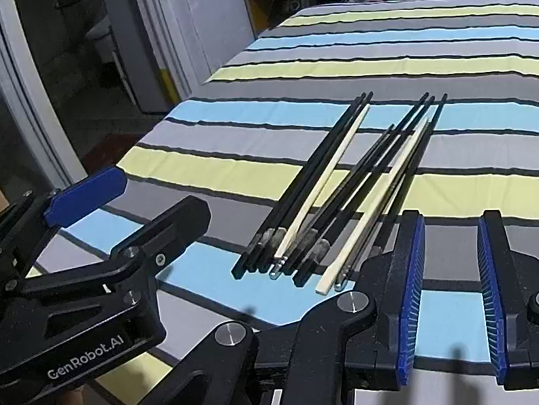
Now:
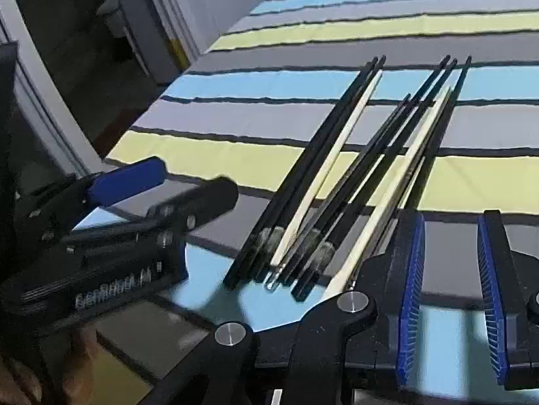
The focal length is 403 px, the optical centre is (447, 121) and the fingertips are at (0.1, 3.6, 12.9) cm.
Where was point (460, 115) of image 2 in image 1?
[436, 142]
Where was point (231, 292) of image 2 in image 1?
[238, 280]
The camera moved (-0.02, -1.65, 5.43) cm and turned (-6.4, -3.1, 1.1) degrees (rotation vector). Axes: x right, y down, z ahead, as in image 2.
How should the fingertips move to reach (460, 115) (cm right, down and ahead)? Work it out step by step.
Match in image 1: (436, 142)
Lens distortion: small
With the camera's turn undone = (436, 142) rotated by (6.4, 3.1, -1.1) degrees = (458, 97)
Disparity in y = 97 - 115 = -18 px
Pixels from centre = 97 - 121 = -24 px
Depth = (focal length * move down - pixels from centre * move ahead) / disparity = (403 * (-1.65) - (-24) * 5.43) / (-18) = (-664.95 - (-130.32)) / (-18) = -534.63 / (-18) = 29.7 cm
Right of the camera = (x - centre x) * depth / focal length = (460 - 447) * 29.7 / 403 = 1.0 cm
Down from the camera = (y - centre y) * depth / focal length = (115 - 121) * 29.7 / 403 = -0.4 cm
From the fingertips = (right, down, depth) - fingertips = (1.0, -0.4, 29.7) - (0.1, 3.6, 12.9) = (0.9, -4.0, 16.8) cm
Between the fingers? no
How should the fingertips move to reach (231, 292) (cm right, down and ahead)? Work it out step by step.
Match in image 1: (238, 280)
Lens distortion: large, but it mostly cancels out here
With the camera's turn undone = (238, 280) rotated by (6.4, 3.1, -1.1) degrees = (274, 230)
Disparity in y = 230 - 292 = -62 px
Pixels from centre = 230 - 121 = 109 px
Depth = (focal length * move down - pixels from centre * move ahead) / disparity = (403 * (-1.65) - 109 * 5.43) / (-62) = (-664.95 - 591.87) / (-62) = -1256.82 / (-62) = 20.3 cm
Right of the camera: about -13.1 cm
Down from the camera: about 10.4 cm
From the fingertips = (right, down, depth) - fingertips = (-13.1, 10.4, 20.3) - (0.1, 3.6, 12.9) = (-13.2, 6.8, 7.4) cm
Between the fingers? no
